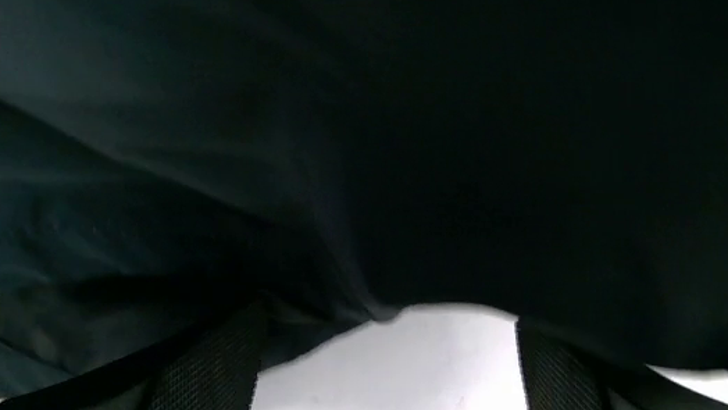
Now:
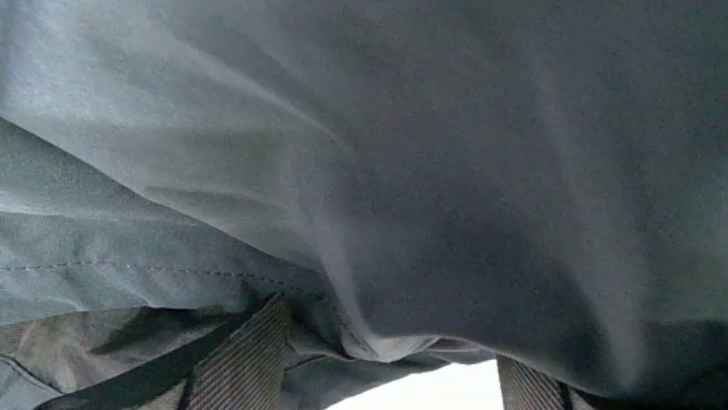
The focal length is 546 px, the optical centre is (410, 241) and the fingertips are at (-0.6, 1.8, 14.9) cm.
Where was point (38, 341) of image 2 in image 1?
[9, 310]
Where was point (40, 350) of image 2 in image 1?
[14, 319]
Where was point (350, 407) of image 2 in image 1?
[350, 340]
